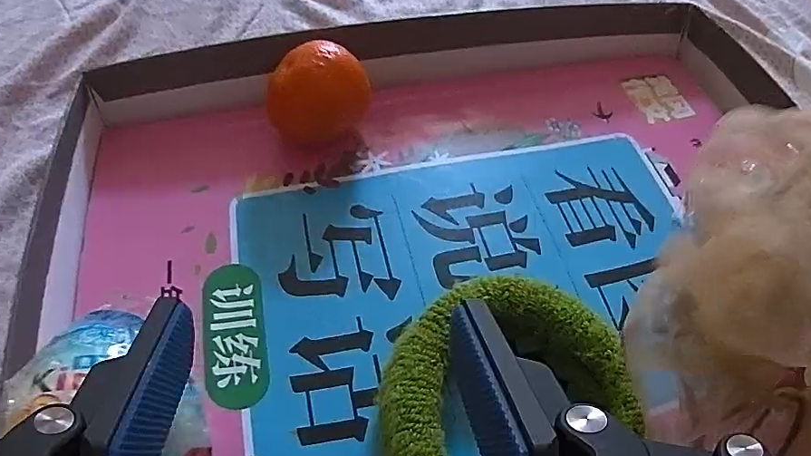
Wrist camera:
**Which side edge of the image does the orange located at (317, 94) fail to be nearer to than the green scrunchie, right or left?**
right

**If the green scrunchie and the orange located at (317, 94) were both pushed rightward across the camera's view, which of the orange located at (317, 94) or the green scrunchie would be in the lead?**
the green scrunchie

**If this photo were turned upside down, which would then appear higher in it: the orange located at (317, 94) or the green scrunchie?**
the green scrunchie

